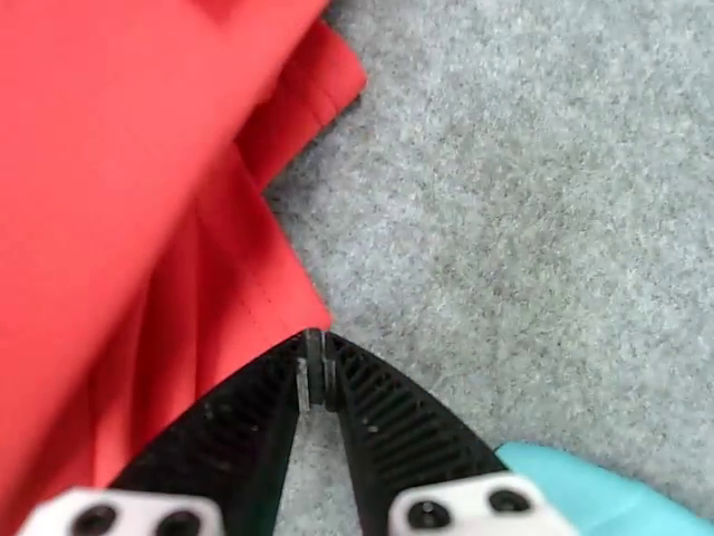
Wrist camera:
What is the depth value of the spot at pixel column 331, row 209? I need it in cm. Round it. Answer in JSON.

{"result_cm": 14}

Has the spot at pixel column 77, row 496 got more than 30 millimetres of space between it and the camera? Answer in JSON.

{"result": true}

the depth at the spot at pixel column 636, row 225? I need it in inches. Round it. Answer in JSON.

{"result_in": 6}

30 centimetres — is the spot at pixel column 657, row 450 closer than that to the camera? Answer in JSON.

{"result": true}

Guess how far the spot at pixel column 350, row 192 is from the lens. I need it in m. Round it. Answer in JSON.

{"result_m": 0.15}

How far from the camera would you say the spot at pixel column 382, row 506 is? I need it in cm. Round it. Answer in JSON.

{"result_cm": 8}

